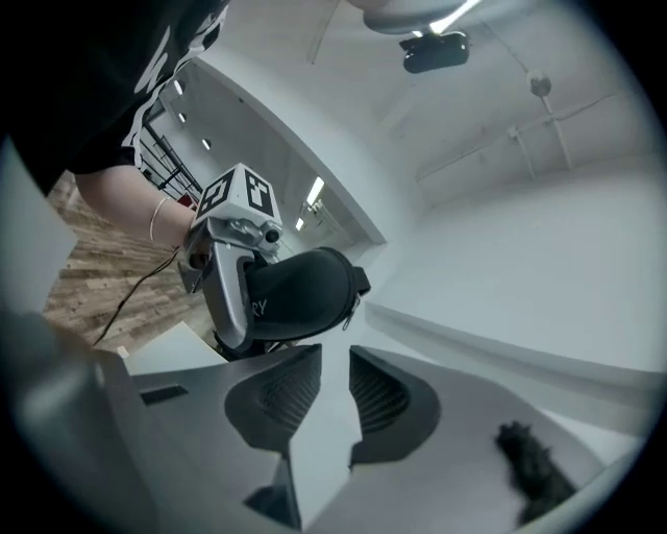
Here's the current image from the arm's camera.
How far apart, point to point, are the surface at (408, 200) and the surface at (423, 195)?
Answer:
Approx. 0.39m
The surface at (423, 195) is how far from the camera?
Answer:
Approx. 2.01m
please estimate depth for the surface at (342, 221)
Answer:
Approx. 4.11m
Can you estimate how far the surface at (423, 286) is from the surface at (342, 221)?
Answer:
Approx. 3.35m
